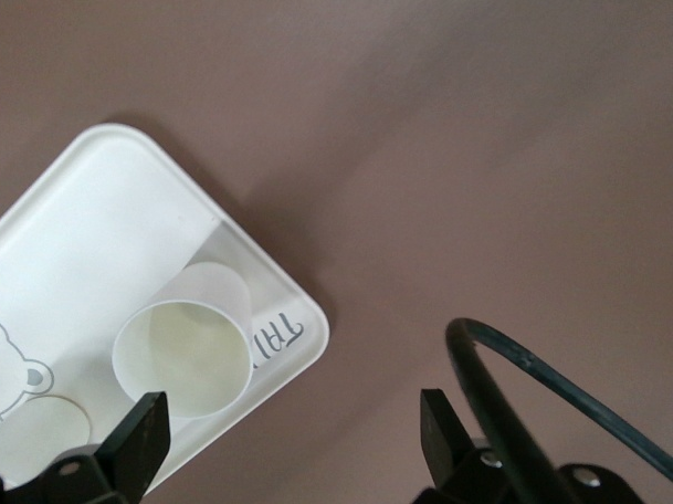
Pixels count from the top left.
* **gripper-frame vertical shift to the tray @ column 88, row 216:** 6cm up
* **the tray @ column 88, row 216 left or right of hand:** left
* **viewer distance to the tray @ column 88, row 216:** 29cm
